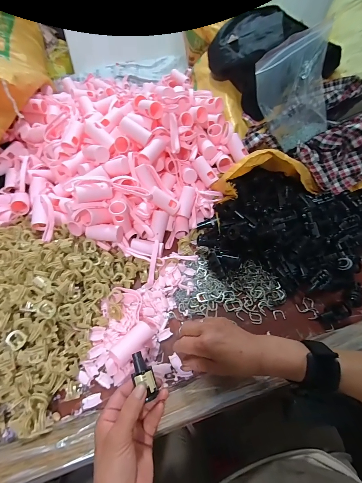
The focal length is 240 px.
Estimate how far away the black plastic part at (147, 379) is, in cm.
28.3
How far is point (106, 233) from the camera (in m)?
0.431
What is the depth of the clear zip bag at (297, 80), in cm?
51.5
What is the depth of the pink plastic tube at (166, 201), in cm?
46.5
